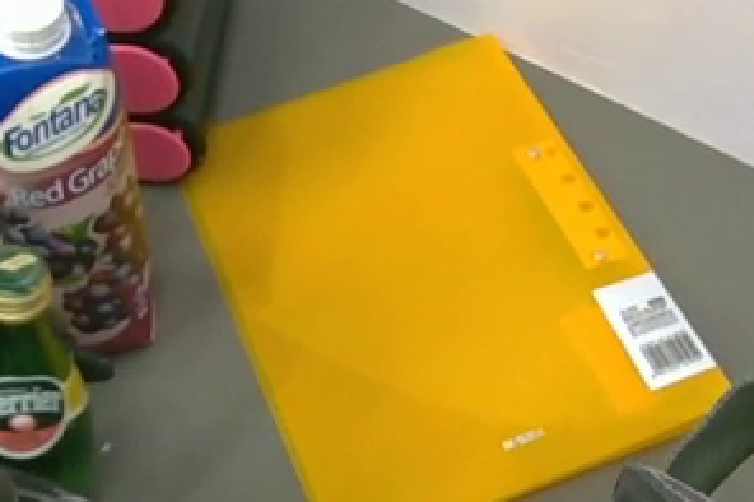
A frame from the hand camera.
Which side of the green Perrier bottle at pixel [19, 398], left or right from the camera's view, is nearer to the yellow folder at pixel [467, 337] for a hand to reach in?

right

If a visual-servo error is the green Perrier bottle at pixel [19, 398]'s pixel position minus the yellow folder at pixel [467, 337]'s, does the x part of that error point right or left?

left

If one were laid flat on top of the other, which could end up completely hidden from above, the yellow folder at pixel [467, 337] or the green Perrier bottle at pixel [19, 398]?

the green Perrier bottle

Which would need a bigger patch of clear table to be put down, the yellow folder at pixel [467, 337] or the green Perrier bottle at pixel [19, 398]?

the yellow folder

